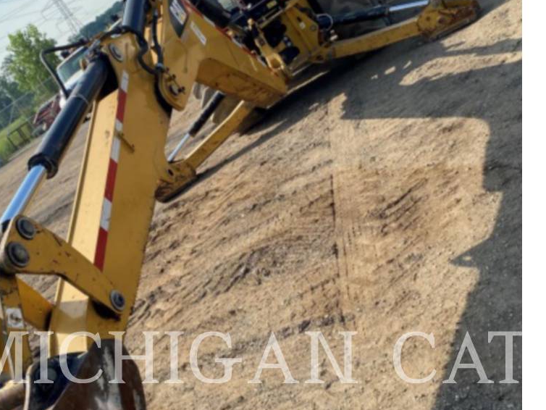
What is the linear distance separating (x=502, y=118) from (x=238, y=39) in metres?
3.26

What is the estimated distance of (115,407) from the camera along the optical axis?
2.31 metres

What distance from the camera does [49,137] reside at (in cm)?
302

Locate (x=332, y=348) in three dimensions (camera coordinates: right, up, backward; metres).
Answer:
(0.29, -0.71, -3.62)

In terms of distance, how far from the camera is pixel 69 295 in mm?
2785

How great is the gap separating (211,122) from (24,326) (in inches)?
260

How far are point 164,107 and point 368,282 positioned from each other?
150 cm

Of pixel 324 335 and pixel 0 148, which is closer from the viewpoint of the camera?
pixel 324 335

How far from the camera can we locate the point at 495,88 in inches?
197

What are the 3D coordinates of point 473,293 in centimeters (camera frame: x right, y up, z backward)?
(92, -40, -338)

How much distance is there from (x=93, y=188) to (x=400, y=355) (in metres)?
1.57

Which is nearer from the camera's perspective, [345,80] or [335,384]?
[335,384]

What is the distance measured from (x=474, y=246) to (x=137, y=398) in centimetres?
197

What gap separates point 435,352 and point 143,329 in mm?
2287

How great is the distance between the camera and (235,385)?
378 centimetres

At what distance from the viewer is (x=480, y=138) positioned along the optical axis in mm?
4555

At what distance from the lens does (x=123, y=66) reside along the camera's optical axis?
3.73 metres

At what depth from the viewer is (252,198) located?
5.95 m

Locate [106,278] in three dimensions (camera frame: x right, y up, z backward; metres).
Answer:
(-0.65, -0.29, -2.79)

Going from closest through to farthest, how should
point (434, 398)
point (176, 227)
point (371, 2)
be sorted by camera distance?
point (434, 398)
point (176, 227)
point (371, 2)

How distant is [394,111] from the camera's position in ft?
19.0

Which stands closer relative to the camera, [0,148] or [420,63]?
[420,63]

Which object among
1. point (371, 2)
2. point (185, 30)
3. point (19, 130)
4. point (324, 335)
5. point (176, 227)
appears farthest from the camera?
point (19, 130)
